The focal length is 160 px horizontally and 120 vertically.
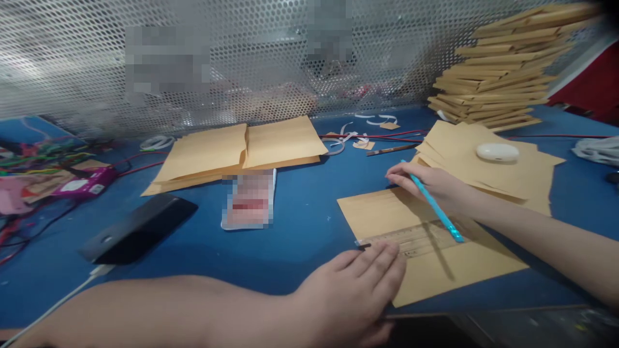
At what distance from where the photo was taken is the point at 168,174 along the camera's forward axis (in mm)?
373

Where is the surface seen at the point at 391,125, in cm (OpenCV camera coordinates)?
(21.8, -18.1, 45.8)

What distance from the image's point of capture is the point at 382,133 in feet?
1.421

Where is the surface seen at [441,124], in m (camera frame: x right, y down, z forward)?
(0.295, -0.150, 0.372)

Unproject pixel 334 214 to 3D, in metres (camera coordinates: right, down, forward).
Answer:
(0.030, 0.095, 0.264)

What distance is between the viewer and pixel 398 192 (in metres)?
0.278

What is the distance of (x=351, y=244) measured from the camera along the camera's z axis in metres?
0.226

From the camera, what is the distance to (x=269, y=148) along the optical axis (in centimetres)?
42.0

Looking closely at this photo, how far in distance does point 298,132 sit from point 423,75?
1.687 feet

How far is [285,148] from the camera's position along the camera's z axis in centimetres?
41.2

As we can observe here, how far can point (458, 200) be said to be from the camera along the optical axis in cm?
20.0

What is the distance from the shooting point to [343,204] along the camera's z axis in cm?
27.1

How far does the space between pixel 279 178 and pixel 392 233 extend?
25.0 cm

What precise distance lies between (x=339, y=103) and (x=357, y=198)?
47.2 cm

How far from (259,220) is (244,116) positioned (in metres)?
0.497

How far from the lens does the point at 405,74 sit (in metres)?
0.531

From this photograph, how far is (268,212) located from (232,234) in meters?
0.073

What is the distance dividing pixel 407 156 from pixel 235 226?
0.393 metres
